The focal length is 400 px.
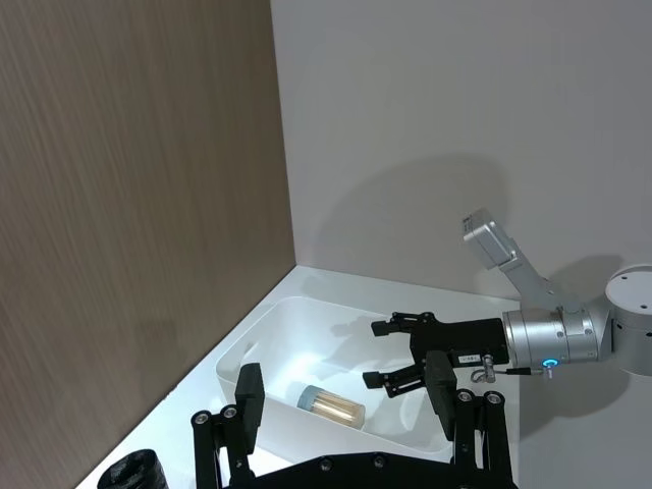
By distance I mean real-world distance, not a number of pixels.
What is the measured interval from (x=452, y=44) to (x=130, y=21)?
0.468 metres

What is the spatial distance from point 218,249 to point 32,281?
301 mm

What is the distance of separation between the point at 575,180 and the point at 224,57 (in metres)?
0.606

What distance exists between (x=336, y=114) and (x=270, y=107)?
0.421ft

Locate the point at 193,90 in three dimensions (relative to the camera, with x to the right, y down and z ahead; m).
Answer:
(-0.197, -0.218, 0.585)

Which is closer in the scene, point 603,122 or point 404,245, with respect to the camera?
point 603,122

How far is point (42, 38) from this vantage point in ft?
1.290

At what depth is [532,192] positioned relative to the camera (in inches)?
27.32

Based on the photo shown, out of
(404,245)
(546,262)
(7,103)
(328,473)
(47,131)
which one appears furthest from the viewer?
(404,245)

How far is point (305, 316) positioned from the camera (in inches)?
25.26

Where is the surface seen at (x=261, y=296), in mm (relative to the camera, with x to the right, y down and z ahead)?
(-139, 121, 842)

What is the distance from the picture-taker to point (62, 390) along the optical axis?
462 millimetres

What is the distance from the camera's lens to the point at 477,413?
15.4 cm

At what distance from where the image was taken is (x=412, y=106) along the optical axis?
705 mm

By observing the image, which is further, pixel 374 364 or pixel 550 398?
pixel 550 398

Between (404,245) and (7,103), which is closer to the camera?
(7,103)

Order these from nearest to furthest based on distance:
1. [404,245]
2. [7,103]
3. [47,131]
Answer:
[7,103] → [47,131] → [404,245]

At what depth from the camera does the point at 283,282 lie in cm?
90.5

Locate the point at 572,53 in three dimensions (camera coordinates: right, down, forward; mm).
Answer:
(361, -274, 587)

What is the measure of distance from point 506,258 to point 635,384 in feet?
2.193

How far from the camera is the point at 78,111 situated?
43.8 centimetres

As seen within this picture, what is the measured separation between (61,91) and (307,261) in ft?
2.012

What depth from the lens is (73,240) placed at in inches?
17.86
